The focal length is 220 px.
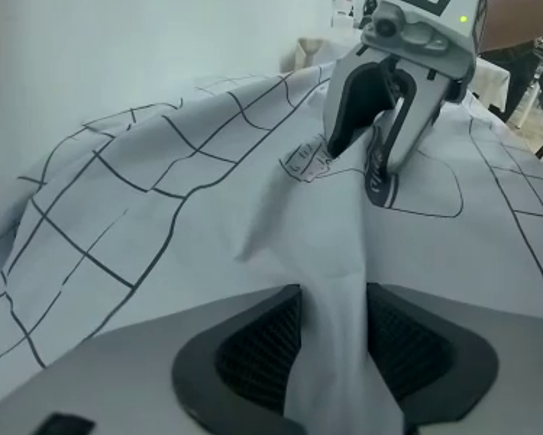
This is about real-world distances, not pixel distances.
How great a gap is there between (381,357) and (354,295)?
32mm

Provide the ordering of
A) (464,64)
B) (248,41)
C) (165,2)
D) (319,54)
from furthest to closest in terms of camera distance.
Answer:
(319,54)
(248,41)
(165,2)
(464,64)

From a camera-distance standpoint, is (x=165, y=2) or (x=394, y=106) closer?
(x=394, y=106)

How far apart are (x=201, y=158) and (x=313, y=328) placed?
17.2 centimetres

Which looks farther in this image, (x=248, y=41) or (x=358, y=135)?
(x=248, y=41)

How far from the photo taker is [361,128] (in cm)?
19.4

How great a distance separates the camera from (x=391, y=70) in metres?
0.144

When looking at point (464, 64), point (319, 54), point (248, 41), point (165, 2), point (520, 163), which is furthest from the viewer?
point (319, 54)

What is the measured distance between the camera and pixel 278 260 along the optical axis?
13.2 cm

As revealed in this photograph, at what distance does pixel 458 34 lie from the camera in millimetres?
78

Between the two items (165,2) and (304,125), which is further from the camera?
(165,2)

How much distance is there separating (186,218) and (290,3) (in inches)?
43.85

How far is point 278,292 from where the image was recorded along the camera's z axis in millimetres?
104

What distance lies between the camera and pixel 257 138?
0.718 ft

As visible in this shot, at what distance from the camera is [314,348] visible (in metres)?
0.101

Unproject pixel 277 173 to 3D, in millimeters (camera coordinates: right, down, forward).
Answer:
(4, -35, 172)

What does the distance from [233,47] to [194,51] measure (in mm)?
177

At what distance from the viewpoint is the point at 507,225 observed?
0.113 meters

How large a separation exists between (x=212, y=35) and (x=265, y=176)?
488mm

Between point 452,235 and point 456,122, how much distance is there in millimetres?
213

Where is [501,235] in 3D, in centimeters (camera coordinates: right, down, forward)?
(17.0, 2.3, 11.0)

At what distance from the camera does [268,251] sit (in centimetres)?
13.5

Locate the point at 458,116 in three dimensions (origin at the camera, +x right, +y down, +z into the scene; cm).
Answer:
(26.9, -14.2, 22.0)
